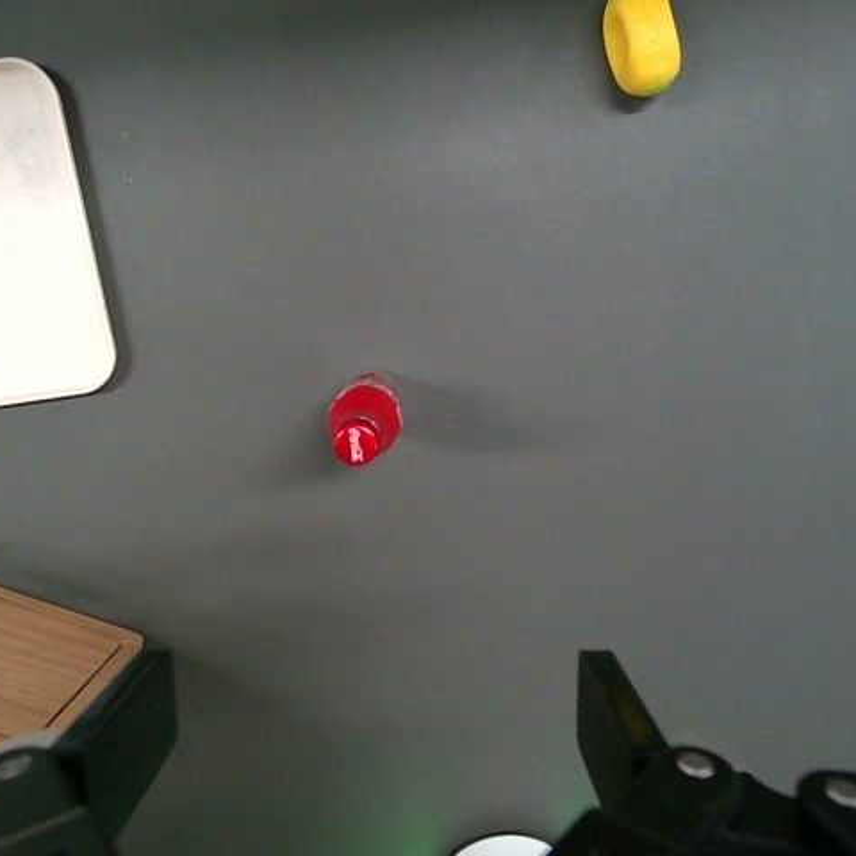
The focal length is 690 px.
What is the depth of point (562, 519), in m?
0.622
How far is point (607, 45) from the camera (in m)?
0.540
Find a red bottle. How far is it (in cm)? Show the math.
Pixel: (364, 414)
Opposite edges: (329, 419), (400, 419)
Span in the image = 400 - 329 = 71 px
Physical span ~ 4.9 cm
Distance from the camera = focal length * physical span / span in the image = 690 * 4.9 / 71 = 47.6 cm
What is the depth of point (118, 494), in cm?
61.5
